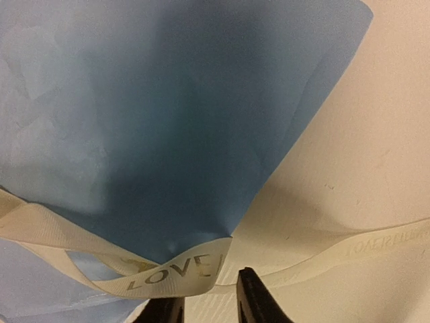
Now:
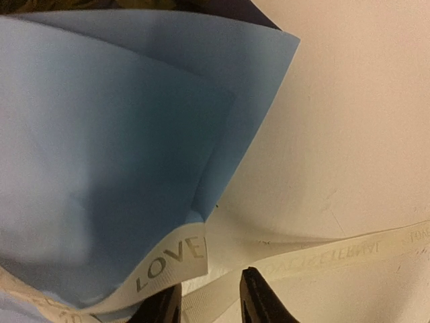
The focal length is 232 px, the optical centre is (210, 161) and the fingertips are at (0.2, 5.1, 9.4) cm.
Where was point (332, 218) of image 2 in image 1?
[386, 185]
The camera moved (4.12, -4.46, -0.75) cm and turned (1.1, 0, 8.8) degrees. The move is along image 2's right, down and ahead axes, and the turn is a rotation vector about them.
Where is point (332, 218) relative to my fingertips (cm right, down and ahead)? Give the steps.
Match in image 1: (386, 185)
Lens distortion: too large to triangulate
Depth by eye ≈ 14.3 cm
Right of the camera ≈ 8.6 cm
Down from the camera ≈ 3.9 cm
From the fingertips = (right, down, depth) − fingertips = (8.6, 3.9, 14.3) − (0.2, 5.1, 9.4) = (8.4, -1.2, 4.9) cm
Between the fingers? no
